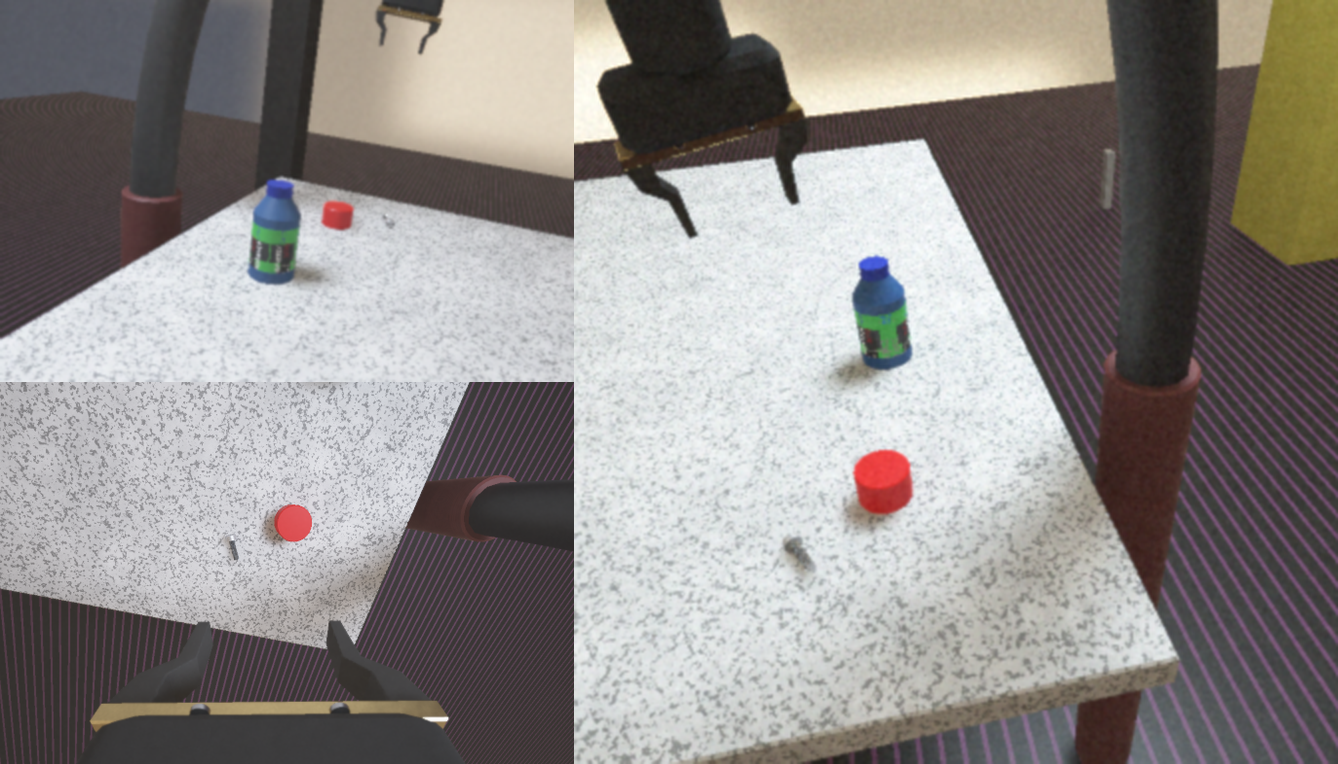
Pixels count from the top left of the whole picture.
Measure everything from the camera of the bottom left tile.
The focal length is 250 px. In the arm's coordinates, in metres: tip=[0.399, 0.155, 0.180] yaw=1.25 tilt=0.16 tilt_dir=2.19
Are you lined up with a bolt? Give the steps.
Bolt: at (232, 544)
Spot straight below the gripper: (251, 540)
Error right in the picture ≈ -0.026 m
Error up in the picture ≈ -0.004 m
Picture right, in the arm's axes = (cos(yaw), sin(yaw)) = (cos(1.25), sin(1.25)) = (0.315, 0.949)
Picture up, in the arm's axes = (-sin(yaw), cos(yaw)) = (-0.949, 0.315)
Move = error right · picture right + error up · picture up = -0.026 · (0.315, 0.949) + (-0.004) · (-0.949, 0.315) = (-0.004, -0.026) m
Goal = tip + move = (0.399, 0.155) + (-0.004, -0.026) = (0.395, 0.129) m
Distance to move = √((-0.004)² + (-0.026)²) = 0.026 m
Lined up (within 0.02 m)? 0.026 ≥ 0.02, so no
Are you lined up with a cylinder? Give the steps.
Cylinder: at (292, 522)
Spot straight below the gripper: (251, 540)
Error right in the picture ≈ 0.053 m
Error up in the picture ≈ 0.026 m
Picture right, in the arm's axes = (cos(yaw), sin(yaw)) = (cos(1.25), sin(1.25)) = (0.315, 0.949)
Picture up, in the arm's axes = (-sin(yaw), cos(yaw)) = (-0.949, 0.315)
Move = error right · picture right + error up · picture up = 0.053 · (0.315, 0.949) + 0.026 · (-0.949, 0.315) = (-0.008, 0.058) m
Goal = tip + move = (0.399, 0.155) + (-0.008, 0.058) = (0.391, 0.213) m
Distance to move = √((-0.008)² + 0.058²) = 0.059 m
Lined up (within 0.02 m)? 0.059 ≥ 0.02, so no
